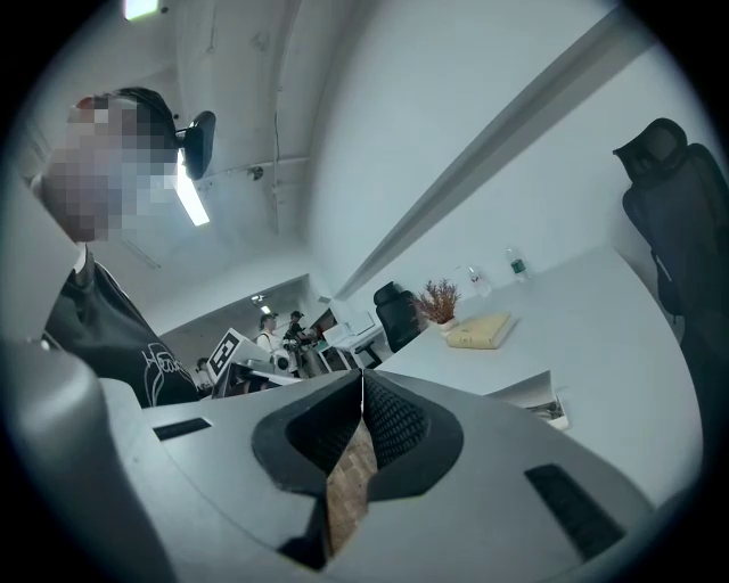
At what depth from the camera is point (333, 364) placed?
348.1 centimetres

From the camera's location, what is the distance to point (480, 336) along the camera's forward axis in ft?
1.536

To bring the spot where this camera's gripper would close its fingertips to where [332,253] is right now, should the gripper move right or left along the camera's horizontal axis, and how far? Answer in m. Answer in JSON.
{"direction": "left", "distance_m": 0.428}

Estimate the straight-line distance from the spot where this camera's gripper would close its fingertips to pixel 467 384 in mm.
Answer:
421

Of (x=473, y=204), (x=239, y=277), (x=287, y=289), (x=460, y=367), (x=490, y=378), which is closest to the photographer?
(x=490, y=378)

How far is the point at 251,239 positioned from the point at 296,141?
1.914 m

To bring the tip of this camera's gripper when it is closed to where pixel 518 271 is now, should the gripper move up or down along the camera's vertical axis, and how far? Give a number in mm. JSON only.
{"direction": "up", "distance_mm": 137}

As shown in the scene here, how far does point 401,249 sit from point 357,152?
2.972 ft

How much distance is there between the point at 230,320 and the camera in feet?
12.066

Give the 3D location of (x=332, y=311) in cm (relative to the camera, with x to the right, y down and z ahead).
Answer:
(-61.5, 45.3, 325.1)

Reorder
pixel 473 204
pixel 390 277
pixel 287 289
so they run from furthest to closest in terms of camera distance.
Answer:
pixel 287 289
pixel 390 277
pixel 473 204

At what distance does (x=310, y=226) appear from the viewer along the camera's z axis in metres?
2.546

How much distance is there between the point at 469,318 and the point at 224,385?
772mm

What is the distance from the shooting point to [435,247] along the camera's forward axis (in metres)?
1.158

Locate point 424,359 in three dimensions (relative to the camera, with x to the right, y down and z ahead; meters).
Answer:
(0.243, 0.288, 0.643)

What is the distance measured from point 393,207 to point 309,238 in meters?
2.029

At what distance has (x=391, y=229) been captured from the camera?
4.131 feet

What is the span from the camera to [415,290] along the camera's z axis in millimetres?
1505

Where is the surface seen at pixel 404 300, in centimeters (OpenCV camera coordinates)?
(37.4, 11.1, 154.2)

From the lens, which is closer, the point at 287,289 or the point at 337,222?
the point at 337,222

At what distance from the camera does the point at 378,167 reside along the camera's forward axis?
43.37 inches

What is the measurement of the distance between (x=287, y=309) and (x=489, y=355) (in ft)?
14.943

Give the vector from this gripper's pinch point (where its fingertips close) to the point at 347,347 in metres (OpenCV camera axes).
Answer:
(-0.176, 0.630, 1.784)

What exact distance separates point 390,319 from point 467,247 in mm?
1021

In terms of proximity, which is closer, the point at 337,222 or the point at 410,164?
the point at 410,164

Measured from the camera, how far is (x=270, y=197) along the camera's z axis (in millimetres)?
2236

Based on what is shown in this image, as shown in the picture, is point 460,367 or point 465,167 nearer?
point 460,367
